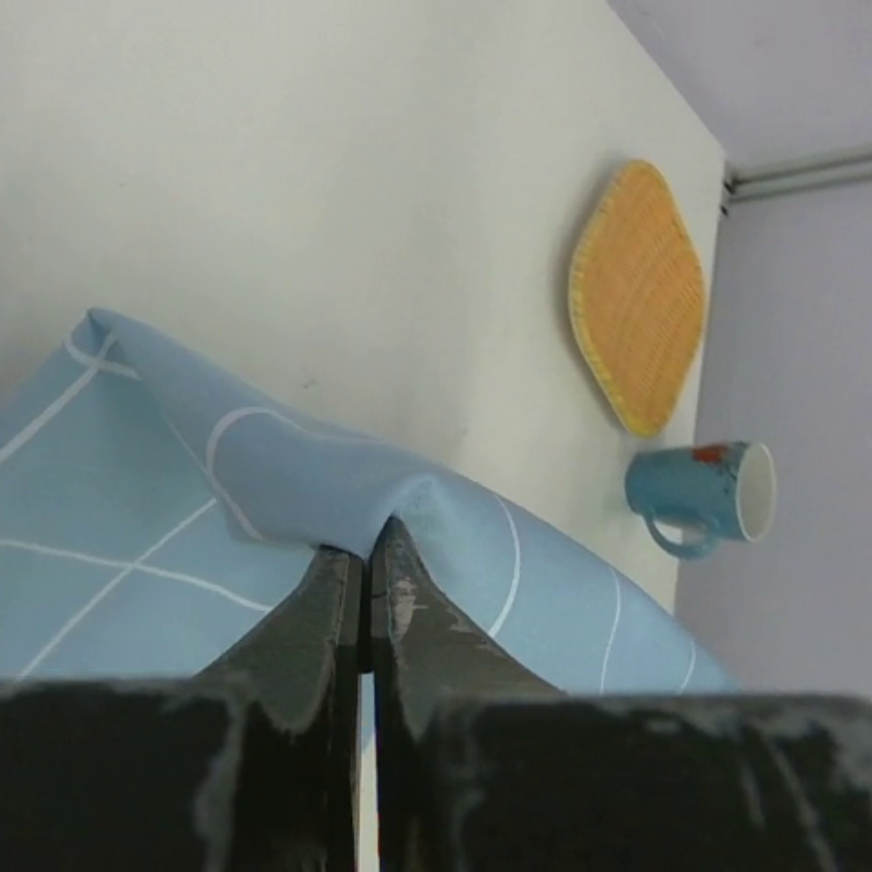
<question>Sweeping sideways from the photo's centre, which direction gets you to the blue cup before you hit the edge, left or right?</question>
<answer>right</answer>
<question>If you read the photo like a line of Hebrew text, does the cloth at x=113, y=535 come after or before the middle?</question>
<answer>after</answer>
